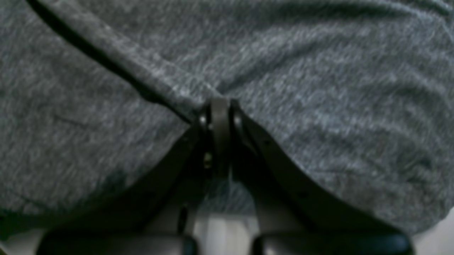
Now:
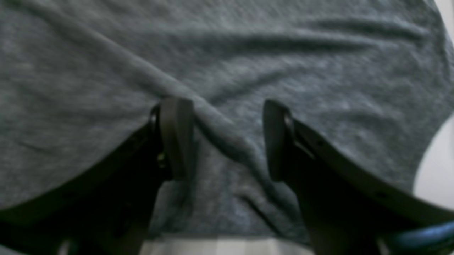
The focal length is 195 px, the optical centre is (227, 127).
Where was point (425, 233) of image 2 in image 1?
on the gripper
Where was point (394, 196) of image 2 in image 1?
on the gripper
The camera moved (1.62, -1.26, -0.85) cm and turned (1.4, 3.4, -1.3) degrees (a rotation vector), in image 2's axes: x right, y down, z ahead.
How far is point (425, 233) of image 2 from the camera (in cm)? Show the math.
Same point in image 1: it moves with the camera, so can't triangulate
Estimated depth ≈ 4.3 cm
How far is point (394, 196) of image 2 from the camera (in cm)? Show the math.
Same point in image 1: it moves with the camera, so can't triangulate
Estimated depth ≈ 5.2 cm
